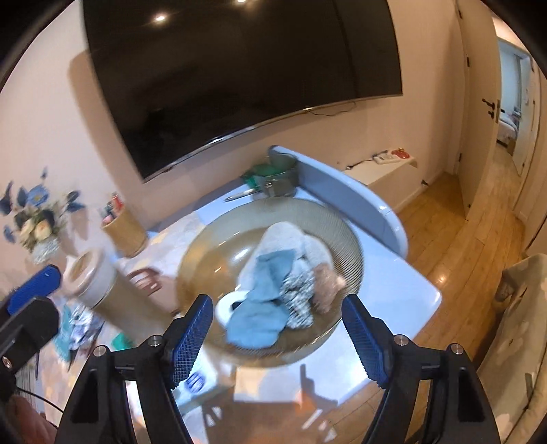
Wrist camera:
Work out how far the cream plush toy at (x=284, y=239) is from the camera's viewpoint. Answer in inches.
12.6 inches
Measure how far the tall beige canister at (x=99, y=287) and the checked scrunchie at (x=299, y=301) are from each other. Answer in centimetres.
23.7 centimetres
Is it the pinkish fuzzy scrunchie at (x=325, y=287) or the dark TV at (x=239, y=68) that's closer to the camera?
The pinkish fuzzy scrunchie
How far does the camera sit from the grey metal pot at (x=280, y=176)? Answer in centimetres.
41.4 centimetres
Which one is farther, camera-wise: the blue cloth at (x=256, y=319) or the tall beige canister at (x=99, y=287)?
The blue cloth
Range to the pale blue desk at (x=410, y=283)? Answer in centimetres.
27.8 centimetres
